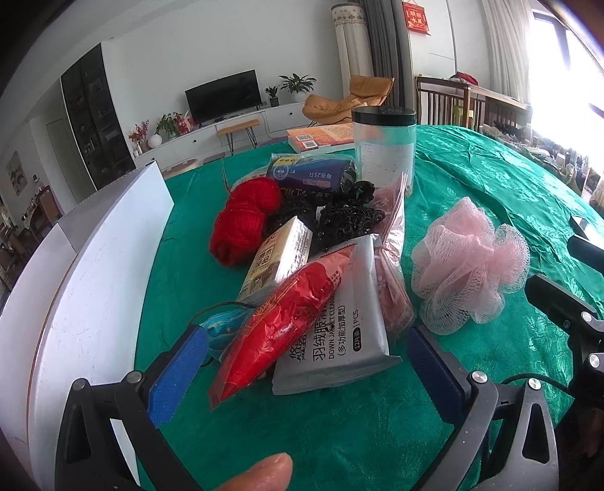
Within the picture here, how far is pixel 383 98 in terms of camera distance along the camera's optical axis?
1769mm

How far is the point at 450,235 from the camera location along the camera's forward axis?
118 mm

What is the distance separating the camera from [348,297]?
5.90 inches

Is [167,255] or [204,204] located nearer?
[167,255]

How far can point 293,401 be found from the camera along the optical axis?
0.137 meters

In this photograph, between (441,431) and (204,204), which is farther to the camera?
(204,204)

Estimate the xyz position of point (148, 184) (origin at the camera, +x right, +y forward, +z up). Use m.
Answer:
(-0.252, 0.299, 0.122)

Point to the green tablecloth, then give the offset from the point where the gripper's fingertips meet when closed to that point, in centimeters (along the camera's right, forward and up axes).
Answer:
(490, 181), offset (34.2, 17.9, 17.8)

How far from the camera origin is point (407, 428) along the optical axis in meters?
0.109

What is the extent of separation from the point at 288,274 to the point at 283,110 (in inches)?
111.22

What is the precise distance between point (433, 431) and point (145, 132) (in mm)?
3401

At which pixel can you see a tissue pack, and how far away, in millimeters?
(279, 261), 167 millimeters

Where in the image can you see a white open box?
[94,283]

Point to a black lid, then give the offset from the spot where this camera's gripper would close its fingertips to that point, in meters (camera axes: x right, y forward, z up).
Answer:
(384, 117), offset (0.091, 0.089, 0.198)

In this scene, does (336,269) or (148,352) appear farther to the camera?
(148,352)

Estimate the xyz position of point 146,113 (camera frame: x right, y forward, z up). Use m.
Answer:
(-1.987, 1.964, 1.833)

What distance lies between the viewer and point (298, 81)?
2.206m

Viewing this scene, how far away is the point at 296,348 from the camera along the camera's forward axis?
5.74 inches

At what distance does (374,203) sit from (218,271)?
186 millimetres

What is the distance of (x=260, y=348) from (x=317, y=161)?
23.3cm

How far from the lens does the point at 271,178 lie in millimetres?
297

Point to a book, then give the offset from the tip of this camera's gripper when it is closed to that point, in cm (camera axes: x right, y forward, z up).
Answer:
[321,138], offset (3.6, 34.2, 30.7)

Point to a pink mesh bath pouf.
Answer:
[468, 264]
